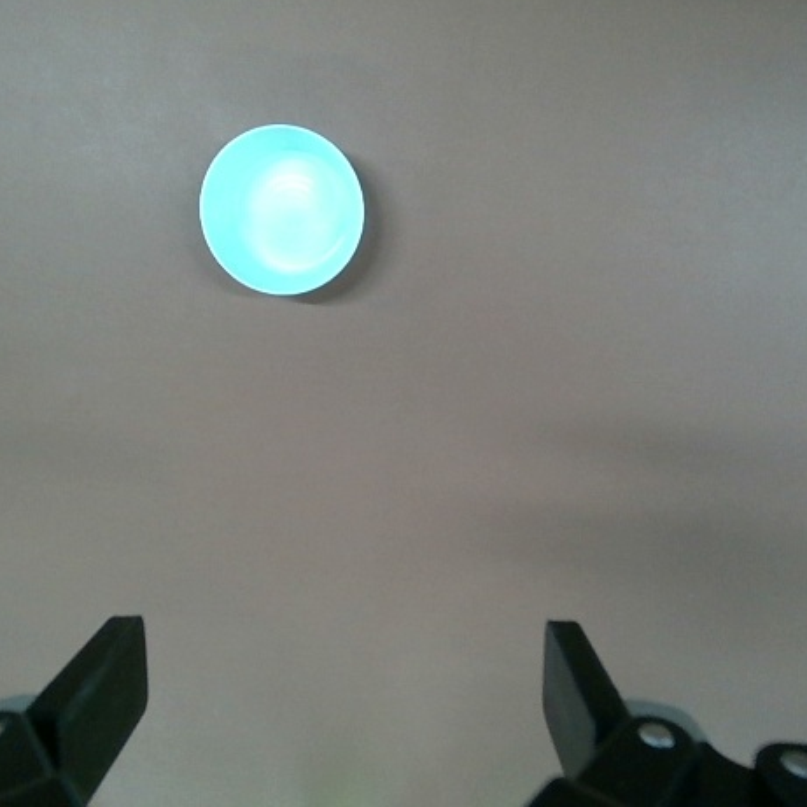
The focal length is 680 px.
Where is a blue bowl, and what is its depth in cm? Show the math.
Pixel: (280, 207)
Edges: (281, 125), (281, 294)
Size in the image = 294 - 125 = 169 px
Actual size: about 12.4 cm
Distance = focal length * actual size / size in the image = 680 * 12.4 / 169 = 49.9 cm
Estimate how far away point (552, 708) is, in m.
0.14
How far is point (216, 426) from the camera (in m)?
0.57
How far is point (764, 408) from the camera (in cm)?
54.4
